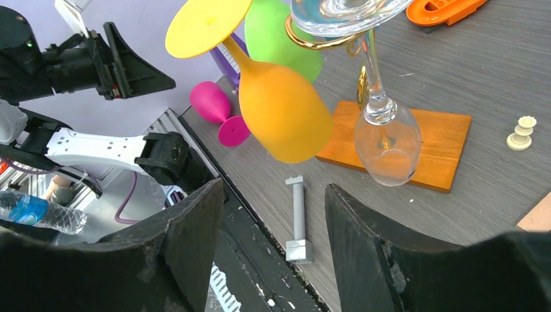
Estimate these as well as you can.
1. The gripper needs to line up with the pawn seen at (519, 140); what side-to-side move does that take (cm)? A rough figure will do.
Right 32 centimetres
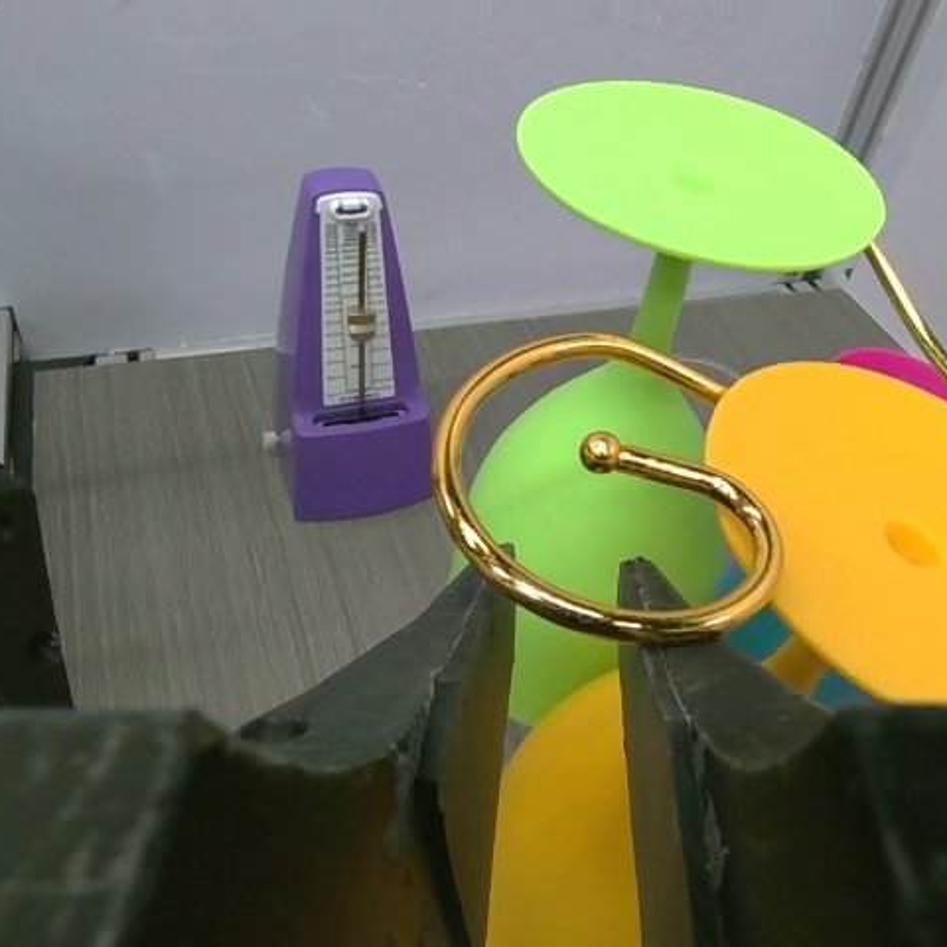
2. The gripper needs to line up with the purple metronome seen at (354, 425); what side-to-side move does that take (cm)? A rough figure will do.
Left 13 centimetres
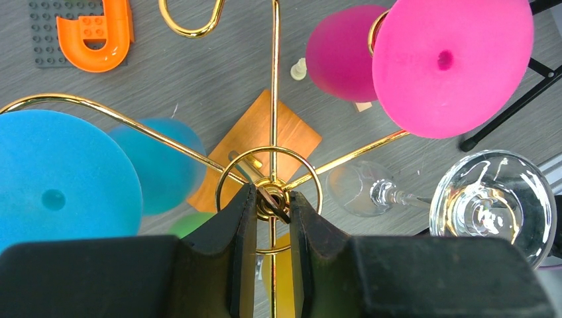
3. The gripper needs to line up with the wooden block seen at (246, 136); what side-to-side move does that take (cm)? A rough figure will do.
Left 5 centimetres
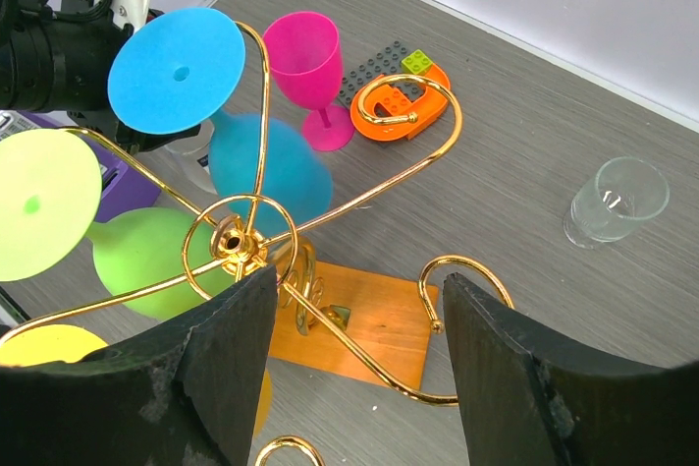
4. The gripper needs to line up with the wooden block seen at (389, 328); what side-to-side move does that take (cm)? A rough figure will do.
Right 3 centimetres
